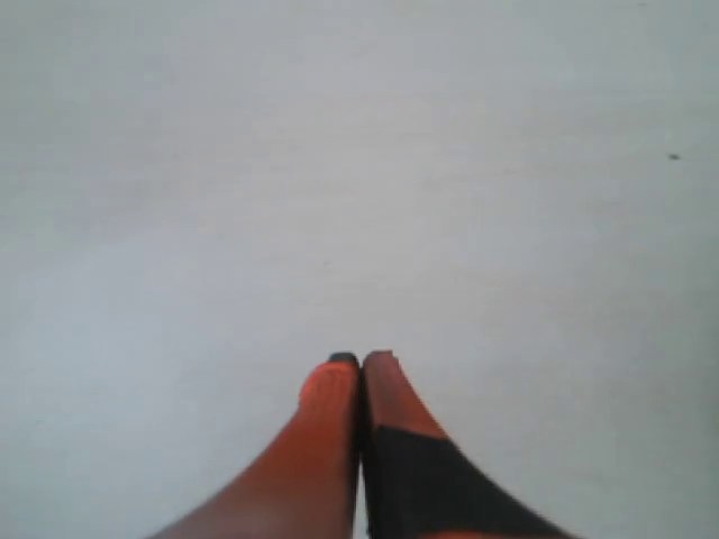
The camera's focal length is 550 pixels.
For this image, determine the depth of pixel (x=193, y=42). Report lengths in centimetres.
36 centimetres
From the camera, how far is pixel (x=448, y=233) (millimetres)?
335 millimetres
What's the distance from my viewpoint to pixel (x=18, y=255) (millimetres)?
338 millimetres
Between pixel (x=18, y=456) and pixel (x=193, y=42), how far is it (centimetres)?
27 centimetres
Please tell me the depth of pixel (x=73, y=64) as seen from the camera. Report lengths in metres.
0.36 metres
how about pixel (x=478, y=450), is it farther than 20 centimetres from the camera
yes
